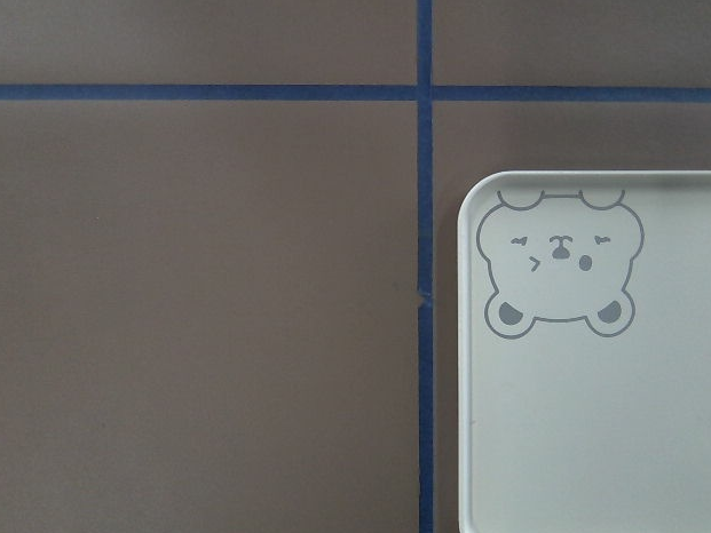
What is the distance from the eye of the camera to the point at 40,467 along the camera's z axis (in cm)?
35.1

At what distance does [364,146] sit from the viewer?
349 mm

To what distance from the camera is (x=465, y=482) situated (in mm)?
353

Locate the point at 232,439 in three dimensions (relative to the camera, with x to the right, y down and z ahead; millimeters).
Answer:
(-82, 116, 355)

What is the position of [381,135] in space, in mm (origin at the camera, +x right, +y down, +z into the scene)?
(17, -86, 349)

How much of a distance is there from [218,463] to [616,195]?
1.052 feet

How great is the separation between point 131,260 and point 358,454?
0.198 m

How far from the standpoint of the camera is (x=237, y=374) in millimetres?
353

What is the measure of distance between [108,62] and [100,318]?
6.52 inches

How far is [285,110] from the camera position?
0.346 meters

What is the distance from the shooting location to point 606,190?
35.4cm

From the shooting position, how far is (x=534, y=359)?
356mm

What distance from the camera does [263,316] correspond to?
1.155ft

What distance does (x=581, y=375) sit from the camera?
358mm

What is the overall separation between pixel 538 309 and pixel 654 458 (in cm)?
13.1

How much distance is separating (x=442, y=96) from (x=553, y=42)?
82 millimetres

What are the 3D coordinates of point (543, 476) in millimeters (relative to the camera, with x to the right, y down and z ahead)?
(127, 142, 359)

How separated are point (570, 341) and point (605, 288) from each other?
4.2cm
